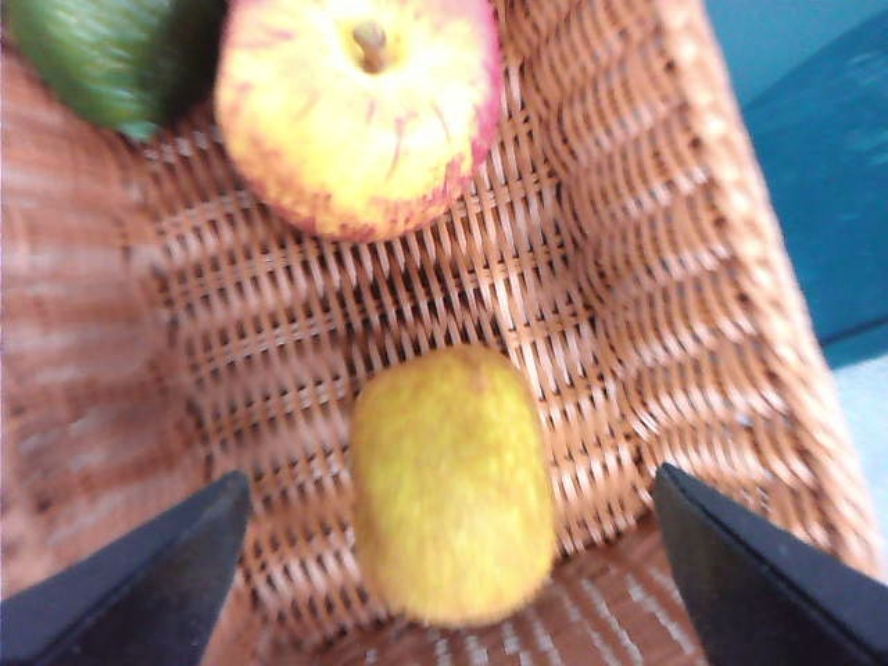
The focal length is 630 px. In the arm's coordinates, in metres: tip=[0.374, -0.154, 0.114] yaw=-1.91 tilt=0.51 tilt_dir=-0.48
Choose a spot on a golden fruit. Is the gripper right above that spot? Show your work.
Golden fruit: pixel (446, 471)
Going straight down, the gripper lands at: (450, 475)
Offset right in the picture ≈ -0.002 m
Offset up in the picture ≈ 0.002 m
Picture right, in the arm's axes = (cos(yaw), sin(yaw)) = (cos(-1.91), sin(-1.91)) = (-0.333, -0.943)
Picture up, in the arm's axes = (-sin(yaw), cos(yaw)) = (0.943, -0.333)
Move = offset right · picture right + offset up · picture up = -0.002 · (-0.333, -0.943) + 0.002 · (0.943, -0.333) = (0.003, 0.001) m
Goal = tip + move = (0.374, -0.154) + (0.003, 0.001) = (0.377, -0.153) m
Length of the move = √(0.003² + 0.001²) = 0.003 m
Lined up (within 0.02 m)? 0.003 < 0.02, so yes
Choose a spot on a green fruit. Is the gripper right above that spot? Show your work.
Green fruit: pixel (106, 57)
Going straight down, the gripper lands at: (450, 475)
Offset right in the picture ≈ -0.086 m
Offset up in the picture ≈ 0.103 m
Picture right, in the arm's axes = (cos(yaw), sin(yaw)) = (cos(-1.91), sin(-1.91)) = (-0.333, -0.943)
Picture up, in the arm's axes = (-sin(yaw), cos(yaw)) = (0.943, -0.333)
Move = offset right · picture right + offset up · picture up = -0.086 · (-0.333, -0.943) + 0.103 · (0.943, -0.333) = (0.126, 0.047) m
Goal = tip + move = (0.374, -0.154) + (0.126, 0.047) = (0.500, -0.107) m
Length of the move = √(0.126² + 0.047²) = 0.134 m
Lined up (within 0.02 m)? 0.134 ≥ 0.02, so no
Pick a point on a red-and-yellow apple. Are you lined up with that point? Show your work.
Red-and-yellow apple: pixel (357, 110)
Going straight down, the gripper lands at: (450, 475)
Offset right in the picture ≈ -0.022 m
Offset up in the picture ≈ 0.080 m
Picture right, in the arm's axes = (cos(yaw), sin(yaw)) = (cos(-1.91), sin(-1.91)) = (-0.333, -0.943)
Picture up, in the arm's axes = (-sin(yaw), cos(yaw)) = (0.943, -0.333)
Move = offset right · picture right + offset up · picture up = -0.022 · (-0.333, -0.943) + 0.080 · (0.943, -0.333) = (0.083, -0.006) m
Goal = tip + move = (0.374, -0.154) + (0.083, -0.006) = (0.457, -0.160) m
Length of the move = √(0.083² + (-0.006)²) = 0.083 m
Lined up (within 0.02 m)? 0.083 ≥ 0.02, so no
